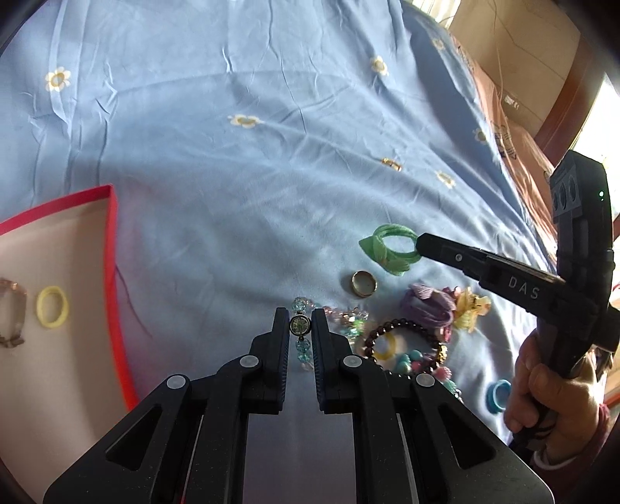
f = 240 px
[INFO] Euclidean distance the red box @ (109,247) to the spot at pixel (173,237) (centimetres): 5.7
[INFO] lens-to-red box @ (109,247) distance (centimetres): 14.0
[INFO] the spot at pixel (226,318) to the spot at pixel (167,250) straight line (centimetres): 7.6
